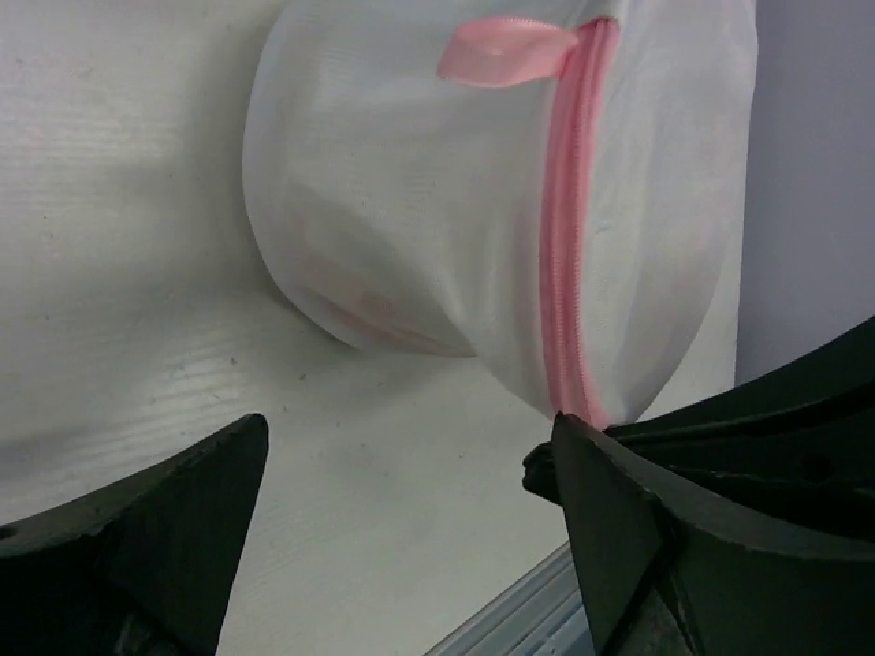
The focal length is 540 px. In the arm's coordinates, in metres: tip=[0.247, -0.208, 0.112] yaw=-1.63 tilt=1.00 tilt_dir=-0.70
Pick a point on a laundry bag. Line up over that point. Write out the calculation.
Laundry bag: pixel (579, 194)
Going straight down, the gripper lands at: (254, 370)
Gap right in the picture ≈ 0.020 m
Gap up in the picture ≈ 0.060 m
Picture right, in the arm's axes = (cos(yaw), sin(yaw)) = (cos(-1.63), sin(-1.63)) = (-0.059, -0.998)
Picture up, in the arm's axes = (-sin(yaw), cos(yaw)) = (0.998, -0.059)
Move = gap right · picture right + gap up · picture up = 0.020 · (-0.059, -0.998) + 0.060 · (0.998, -0.059) = (0.059, -0.024) m
Goal = tip + move = (0.247, -0.208) + (0.059, -0.024) = (0.306, -0.232) m
Length of the move = √(0.059² + (-0.024)²) = 0.064 m
Already lined up (within 0.02 m)? 0.064 ≥ 0.02, so no
